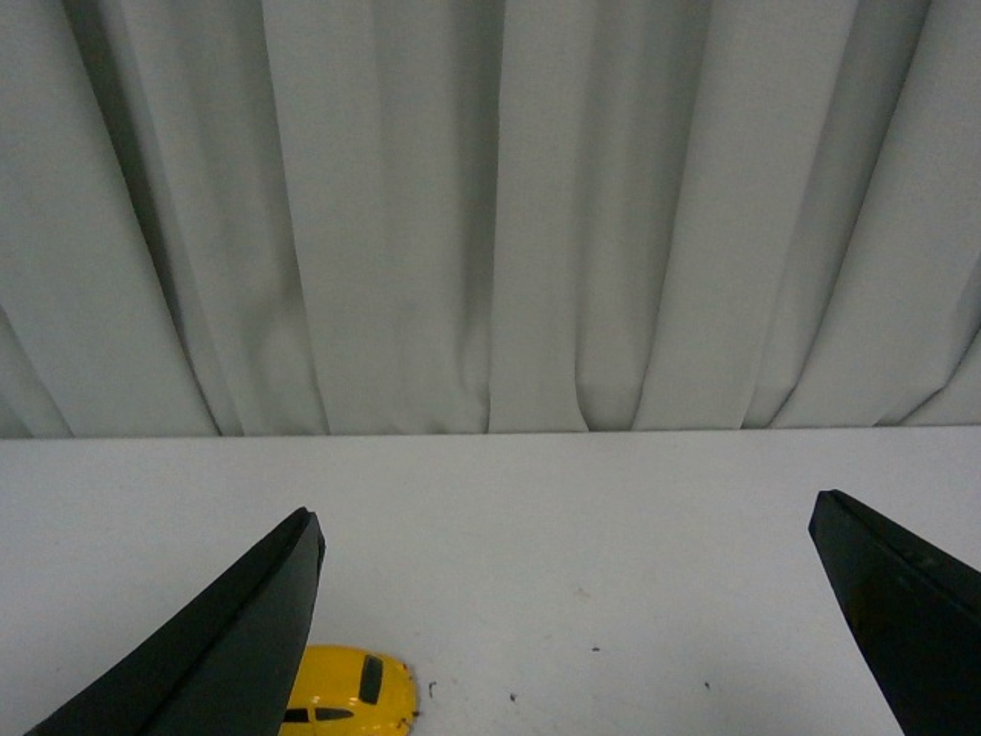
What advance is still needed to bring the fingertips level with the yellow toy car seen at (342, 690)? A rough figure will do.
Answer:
12 cm.
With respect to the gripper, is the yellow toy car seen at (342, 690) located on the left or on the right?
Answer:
Left.
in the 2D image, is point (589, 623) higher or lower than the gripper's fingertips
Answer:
Lower.
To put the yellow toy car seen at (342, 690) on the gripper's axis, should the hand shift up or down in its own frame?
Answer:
Down.
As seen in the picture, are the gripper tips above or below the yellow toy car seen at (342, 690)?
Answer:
Above.
